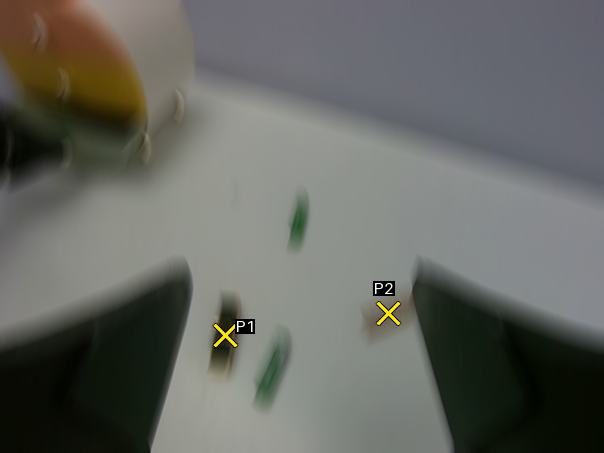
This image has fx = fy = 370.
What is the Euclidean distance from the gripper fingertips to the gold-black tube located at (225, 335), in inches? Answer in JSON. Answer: {"answer_in": 12.0}
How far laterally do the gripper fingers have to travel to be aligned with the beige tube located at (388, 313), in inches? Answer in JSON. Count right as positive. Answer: {"right_in": 4.2}
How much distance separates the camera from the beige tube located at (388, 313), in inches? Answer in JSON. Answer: {"answer_in": 17.6}
